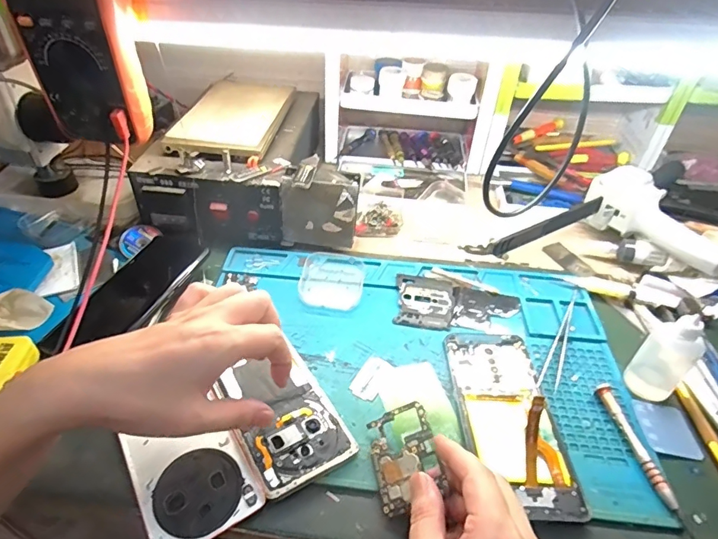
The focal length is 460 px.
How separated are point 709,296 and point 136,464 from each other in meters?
0.531

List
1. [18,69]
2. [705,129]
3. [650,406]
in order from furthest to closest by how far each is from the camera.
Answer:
[705,129] → [18,69] → [650,406]

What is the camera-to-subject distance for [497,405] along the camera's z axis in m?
0.379

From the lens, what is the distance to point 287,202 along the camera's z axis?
49.6 cm

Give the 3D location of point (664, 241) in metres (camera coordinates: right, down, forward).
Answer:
(0.314, -0.029, 0.503)

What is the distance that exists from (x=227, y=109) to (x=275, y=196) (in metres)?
0.174

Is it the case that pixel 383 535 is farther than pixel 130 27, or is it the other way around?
pixel 130 27

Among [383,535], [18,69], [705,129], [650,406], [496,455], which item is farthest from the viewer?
[705,129]

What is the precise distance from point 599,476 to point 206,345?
0.967 feet

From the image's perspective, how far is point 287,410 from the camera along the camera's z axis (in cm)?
36.1

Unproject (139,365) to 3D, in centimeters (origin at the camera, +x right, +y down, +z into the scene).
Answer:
(-12.8, 5.6, 25.9)

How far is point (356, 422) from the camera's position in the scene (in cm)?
36.4

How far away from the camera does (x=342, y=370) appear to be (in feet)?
1.323

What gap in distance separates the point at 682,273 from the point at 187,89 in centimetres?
65.9

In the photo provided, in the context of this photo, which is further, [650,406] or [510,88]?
[510,88]

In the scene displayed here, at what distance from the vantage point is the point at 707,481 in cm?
35.2

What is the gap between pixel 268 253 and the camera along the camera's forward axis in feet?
1.676

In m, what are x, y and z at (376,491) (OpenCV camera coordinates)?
(0.011, 0.156, 0.326)

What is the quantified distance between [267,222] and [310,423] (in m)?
0.239

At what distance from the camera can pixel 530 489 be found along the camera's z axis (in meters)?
0.328

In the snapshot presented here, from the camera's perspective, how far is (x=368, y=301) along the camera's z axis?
0.464m

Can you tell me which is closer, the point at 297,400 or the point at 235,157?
the point at 297,400

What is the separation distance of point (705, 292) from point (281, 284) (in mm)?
413
